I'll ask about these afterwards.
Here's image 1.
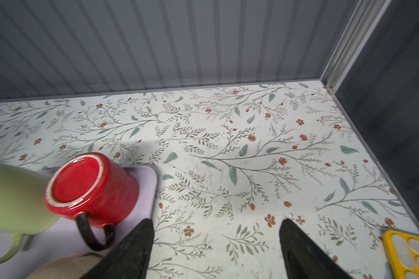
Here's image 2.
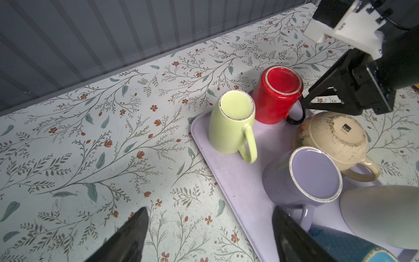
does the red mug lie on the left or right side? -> Right.
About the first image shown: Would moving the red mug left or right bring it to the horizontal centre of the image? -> Right.
